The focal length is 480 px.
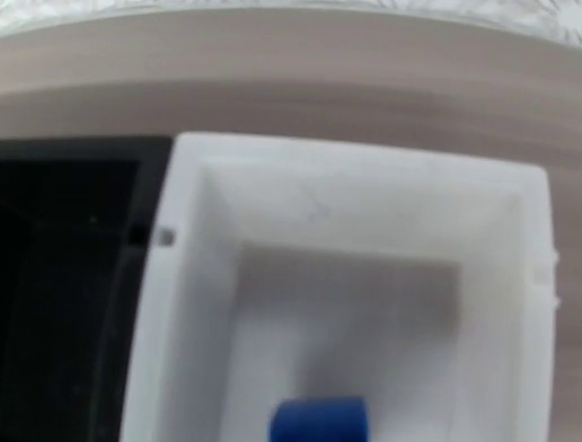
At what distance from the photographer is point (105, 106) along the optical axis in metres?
0.257

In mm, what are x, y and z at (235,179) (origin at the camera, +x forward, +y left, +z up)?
(154, 18, 14)

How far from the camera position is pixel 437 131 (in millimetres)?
229

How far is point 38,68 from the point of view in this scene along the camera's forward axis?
0.279 metres

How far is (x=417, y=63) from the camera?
0.805 ft

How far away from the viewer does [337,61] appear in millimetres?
251

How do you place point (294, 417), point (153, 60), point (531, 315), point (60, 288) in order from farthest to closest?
point (153, 60)
point (60, 288)
point (294, 417)
point (531, 315)

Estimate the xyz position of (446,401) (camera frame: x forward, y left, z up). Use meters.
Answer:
(0.182, -0.066, -0.076)

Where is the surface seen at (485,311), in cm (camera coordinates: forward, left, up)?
(16.1, -7.2, -3.3)

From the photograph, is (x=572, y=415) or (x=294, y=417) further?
(x=572, y=415)

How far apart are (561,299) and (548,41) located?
165 mm

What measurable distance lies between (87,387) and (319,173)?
14.8 centimetres

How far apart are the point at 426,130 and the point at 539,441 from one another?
164 millimetres

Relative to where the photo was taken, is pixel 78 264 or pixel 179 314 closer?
pixel 179 314

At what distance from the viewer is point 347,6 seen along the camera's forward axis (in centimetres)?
29.4

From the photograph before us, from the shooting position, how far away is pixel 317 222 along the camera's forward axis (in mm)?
181

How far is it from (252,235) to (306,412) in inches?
3.23

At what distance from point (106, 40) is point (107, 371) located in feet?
0.770

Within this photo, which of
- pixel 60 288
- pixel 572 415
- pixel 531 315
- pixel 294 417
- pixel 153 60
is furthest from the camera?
pixel 153 60

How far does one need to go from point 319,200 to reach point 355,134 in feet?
0.265

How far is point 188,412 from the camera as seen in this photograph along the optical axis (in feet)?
0.466

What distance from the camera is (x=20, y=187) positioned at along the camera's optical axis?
17.7cm

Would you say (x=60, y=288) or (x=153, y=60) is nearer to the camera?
(x=60, y=288)
